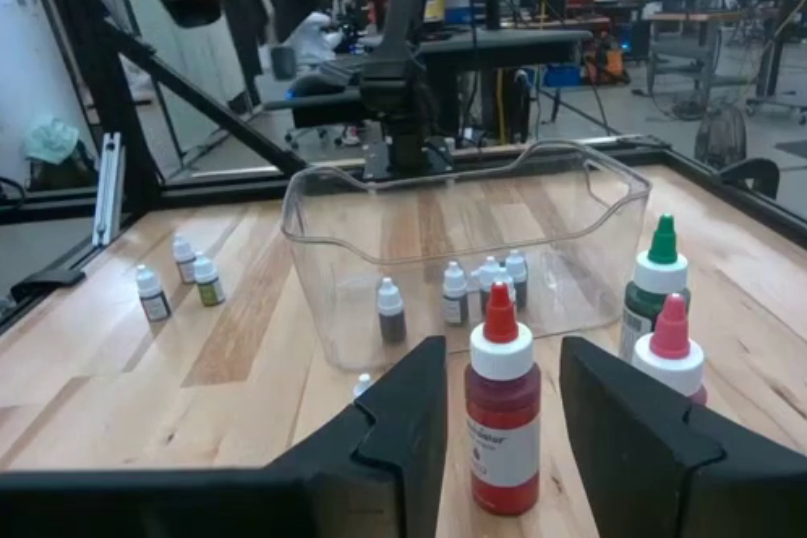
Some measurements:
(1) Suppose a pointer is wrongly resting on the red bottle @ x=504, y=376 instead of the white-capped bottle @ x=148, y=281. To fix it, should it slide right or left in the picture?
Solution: left
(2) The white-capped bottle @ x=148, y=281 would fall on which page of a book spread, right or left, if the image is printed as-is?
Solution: left
